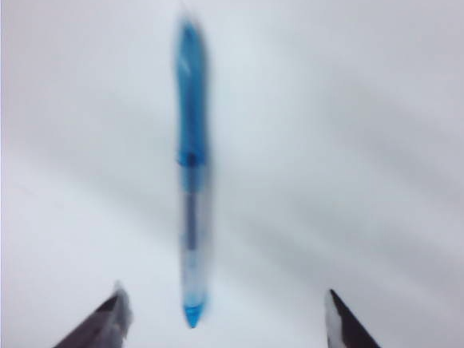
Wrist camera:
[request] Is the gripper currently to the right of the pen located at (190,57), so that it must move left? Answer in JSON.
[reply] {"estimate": true}
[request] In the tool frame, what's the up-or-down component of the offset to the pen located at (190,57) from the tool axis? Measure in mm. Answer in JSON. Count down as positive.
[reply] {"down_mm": -41}
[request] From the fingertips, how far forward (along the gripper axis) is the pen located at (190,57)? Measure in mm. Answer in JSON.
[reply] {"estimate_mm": 76}
